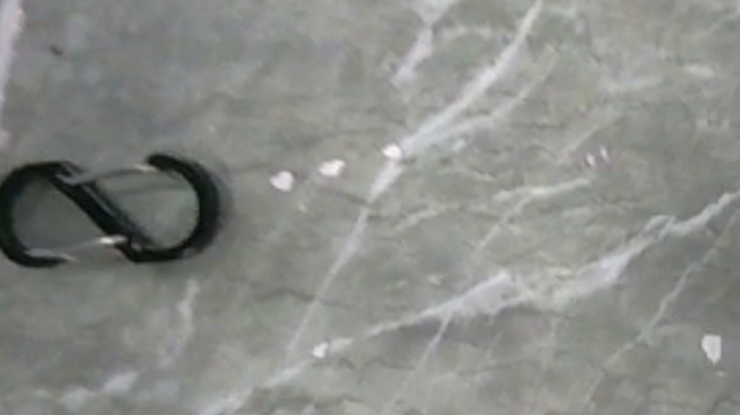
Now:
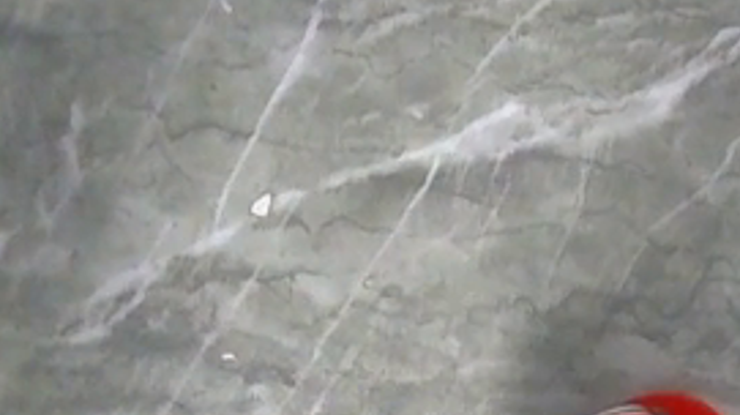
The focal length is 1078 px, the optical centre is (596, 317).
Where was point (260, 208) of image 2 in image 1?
[319, 352]
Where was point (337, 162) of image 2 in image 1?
[376, 317]
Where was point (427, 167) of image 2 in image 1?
[440, 320]
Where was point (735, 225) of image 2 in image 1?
[668, 360]
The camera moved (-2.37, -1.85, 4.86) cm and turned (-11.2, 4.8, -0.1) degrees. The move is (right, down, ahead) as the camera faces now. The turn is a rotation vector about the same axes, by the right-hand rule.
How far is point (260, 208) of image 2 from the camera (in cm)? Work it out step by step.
Same point in image 1: (319, 352)
Lens distortion: small
With the camera's turn undone = (319, 352) rotated by (11.2, -4.8, 0.1) degrees = (216, 137)
Disparity in y = 137 - 208 = -71 px
Pixels from centre = 137 - 317 = -180 px
Depth = (focal length × move down - pixels from centre × move ahead) / disparity = (1078 × (-1.85) - (-180) × 4.86) / (-71) = (-1994.3 - (-874.8)) / (-71) = -1119.5 / (-71) = 15.8 cm
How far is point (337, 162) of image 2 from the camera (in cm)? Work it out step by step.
Same point in image 1: (376, 317)
Lens distortion: small
With the camera's turn undone = (376, 317) rotated by (11.2, -4.8, 0.1) degrees = (275, 101)
Disparity in x = 275 - 337 = -62 px
Pixels from centre = 275 - 596 = -321 px
Depth = (focal length × move right - pixels from centre × move ahead) / disparity = (1078 × (-2.37) - (-321) × 4.86) / (-62) = (-2554.86 - (-1560.06)) / (-62) = -994.8 / (-62) = 16.0 cm
